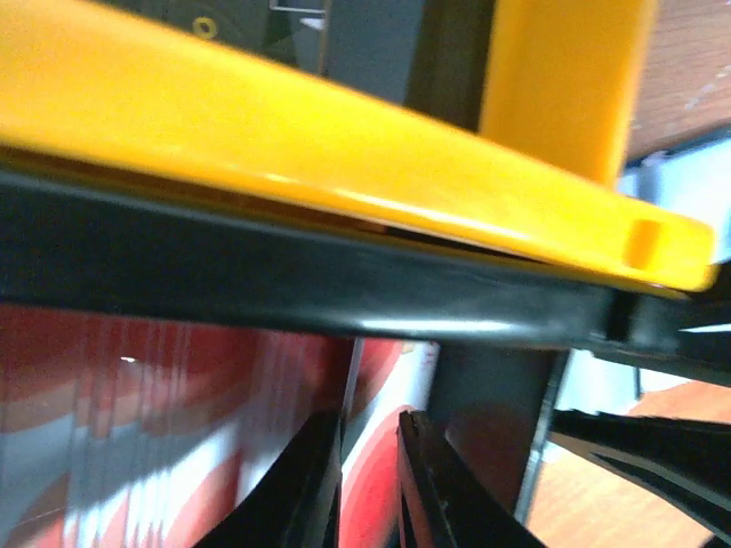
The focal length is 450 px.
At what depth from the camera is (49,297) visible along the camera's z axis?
1.40 inches

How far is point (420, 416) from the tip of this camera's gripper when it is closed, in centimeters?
1.5

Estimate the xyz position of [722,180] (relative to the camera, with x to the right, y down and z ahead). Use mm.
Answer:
(155, -41, 190)

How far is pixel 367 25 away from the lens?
0.11m

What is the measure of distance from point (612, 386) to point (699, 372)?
3.5cm

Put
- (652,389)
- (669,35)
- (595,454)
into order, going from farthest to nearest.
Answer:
1. (652,389)
2. (669,35)
3. (595,454)

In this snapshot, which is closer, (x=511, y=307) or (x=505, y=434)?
(x=511, y=307)

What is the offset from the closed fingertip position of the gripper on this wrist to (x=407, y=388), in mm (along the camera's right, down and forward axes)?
(11, -4, 28)

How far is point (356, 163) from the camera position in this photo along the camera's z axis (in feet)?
0.13

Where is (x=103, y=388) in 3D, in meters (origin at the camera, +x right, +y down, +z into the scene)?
(-0.053, 0.023, 0.091)

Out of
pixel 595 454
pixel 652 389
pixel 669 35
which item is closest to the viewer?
pixel 595 454

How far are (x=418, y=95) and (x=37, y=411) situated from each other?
0.375 feet

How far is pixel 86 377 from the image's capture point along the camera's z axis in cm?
8.9

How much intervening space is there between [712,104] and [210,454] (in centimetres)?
23.4

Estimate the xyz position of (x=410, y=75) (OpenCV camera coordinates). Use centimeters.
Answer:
(1.3, -5.4, 12.0)

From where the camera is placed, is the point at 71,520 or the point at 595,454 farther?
the point at 595,454

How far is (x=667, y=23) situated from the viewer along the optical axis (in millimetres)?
169

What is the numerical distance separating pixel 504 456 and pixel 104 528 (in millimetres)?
91

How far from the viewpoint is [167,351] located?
0.10 meters

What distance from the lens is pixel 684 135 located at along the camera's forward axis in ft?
0.61

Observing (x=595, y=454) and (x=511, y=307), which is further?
(x=595, y=454)

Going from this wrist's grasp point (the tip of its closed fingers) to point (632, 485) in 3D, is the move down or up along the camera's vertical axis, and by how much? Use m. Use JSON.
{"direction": "down", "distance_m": 0.066}

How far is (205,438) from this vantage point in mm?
104

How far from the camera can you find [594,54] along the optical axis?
100mm

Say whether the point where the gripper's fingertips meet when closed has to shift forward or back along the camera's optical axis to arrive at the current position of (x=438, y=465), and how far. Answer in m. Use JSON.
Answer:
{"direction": "back", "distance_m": 0.027}

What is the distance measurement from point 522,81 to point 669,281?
74 millimetres
